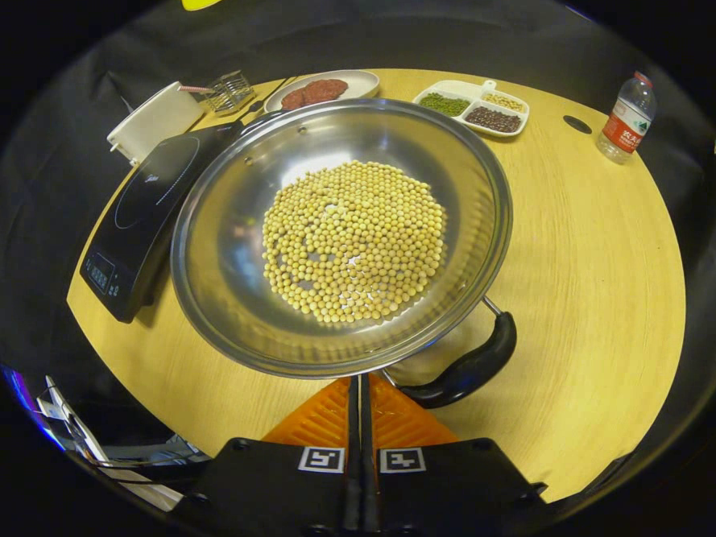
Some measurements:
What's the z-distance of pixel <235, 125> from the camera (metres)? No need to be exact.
0.30
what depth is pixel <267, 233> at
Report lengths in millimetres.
216
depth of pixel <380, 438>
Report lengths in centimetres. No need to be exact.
8
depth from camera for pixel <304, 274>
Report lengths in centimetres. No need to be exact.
20
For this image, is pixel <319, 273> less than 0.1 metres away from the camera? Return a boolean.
false
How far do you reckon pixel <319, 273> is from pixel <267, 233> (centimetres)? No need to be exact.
7
